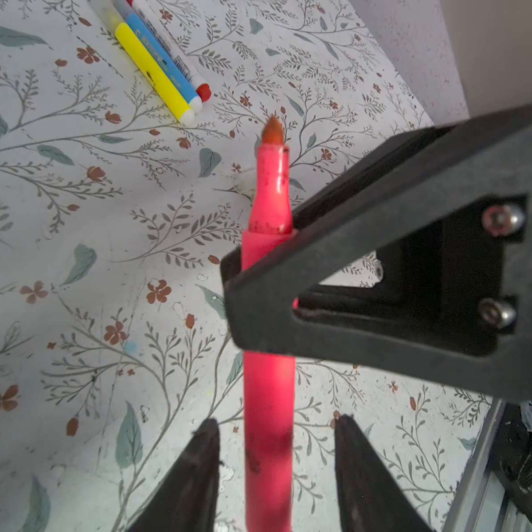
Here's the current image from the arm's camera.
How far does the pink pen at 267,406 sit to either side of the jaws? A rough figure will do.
Roughly 3 millimetres left for the pink pen at 267,406.
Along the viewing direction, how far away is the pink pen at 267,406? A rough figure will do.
That's 85 millimetres.
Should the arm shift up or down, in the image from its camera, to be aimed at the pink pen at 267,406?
Shift up, then it points at the pink pen at 267,406.
